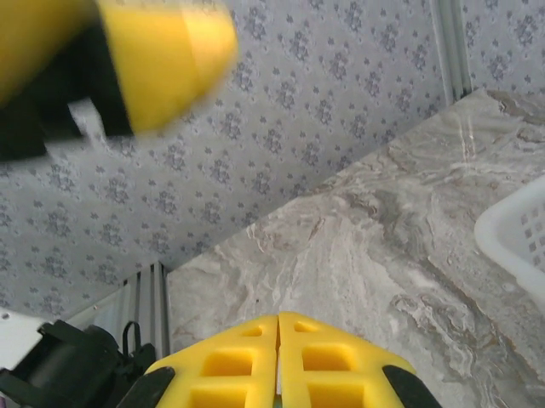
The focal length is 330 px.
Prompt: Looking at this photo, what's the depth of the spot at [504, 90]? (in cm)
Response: It's roughly 63.0cm from the lens.

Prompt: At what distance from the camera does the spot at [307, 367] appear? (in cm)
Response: Its depth is about 7.1cm.

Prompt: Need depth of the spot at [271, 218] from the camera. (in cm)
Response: It's about 60.3cm away.

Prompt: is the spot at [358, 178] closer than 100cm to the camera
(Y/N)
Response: Y

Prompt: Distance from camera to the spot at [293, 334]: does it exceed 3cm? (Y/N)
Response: Y

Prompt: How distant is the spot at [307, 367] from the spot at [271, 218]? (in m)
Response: The distance is about 0.533m.

